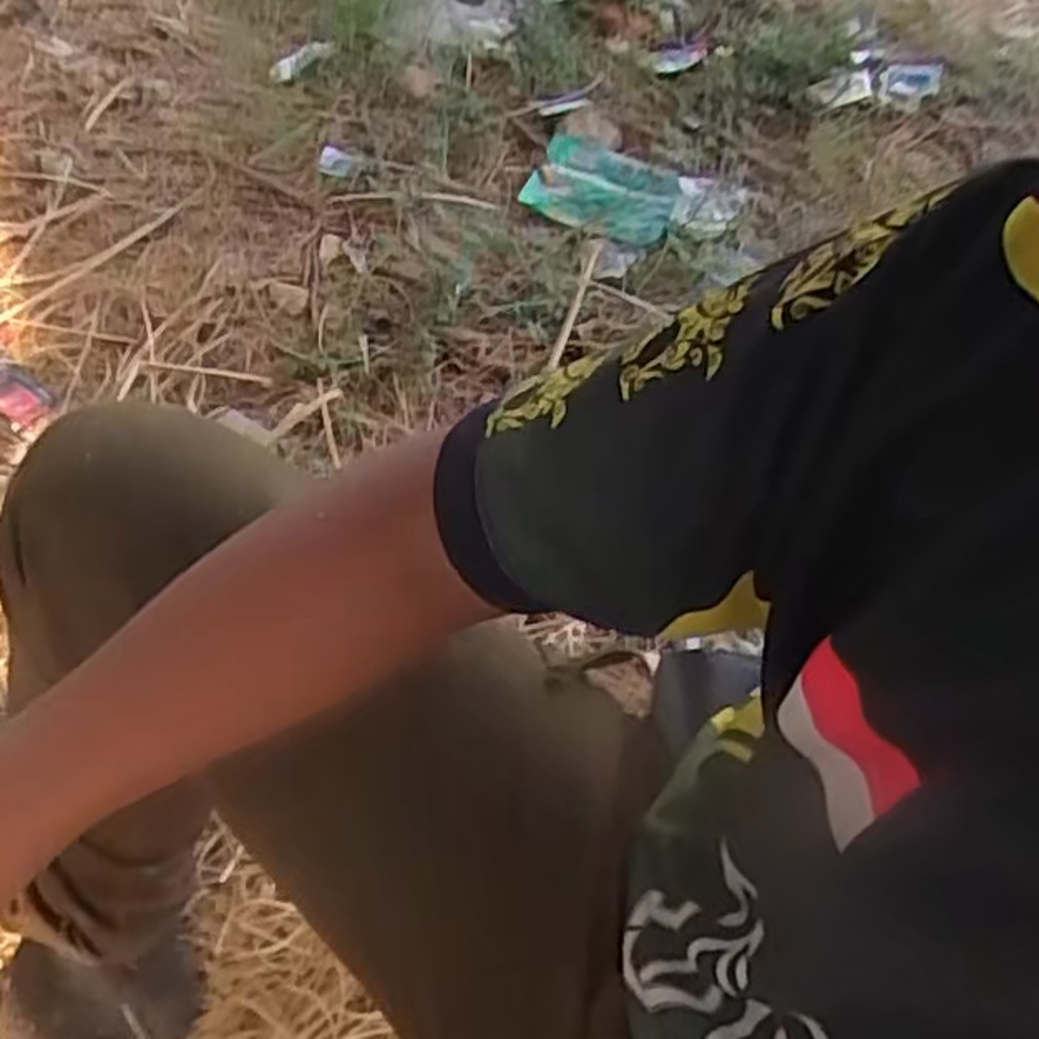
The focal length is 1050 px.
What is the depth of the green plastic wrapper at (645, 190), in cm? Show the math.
Opposite edges: (533, 170), (723, 232)
Actual span: about 21.3 cm
Span in pixels = sqrt((723 - 533)^2 + (232 - 170)^2) = 200 px
Depth = focal length * actual span / span in pixels = 1050 * 21.3 / 200 = 111.8 cm
